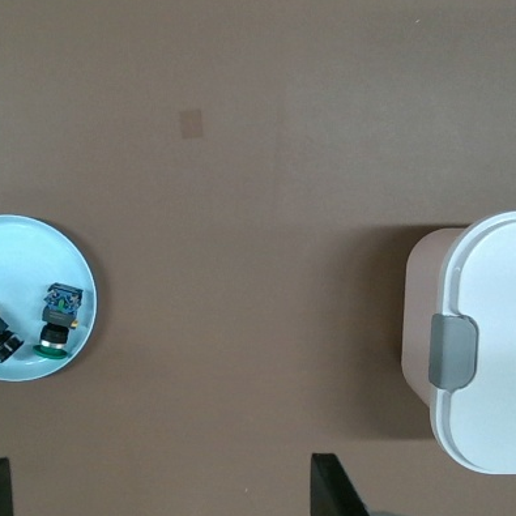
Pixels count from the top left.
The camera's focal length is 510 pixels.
the light blue plate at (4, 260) left/right of gripper: left
Vertical direction from the tool axis to the light blue plate in wrist view: up
measured depth of the light blue plate: 55.5 cm
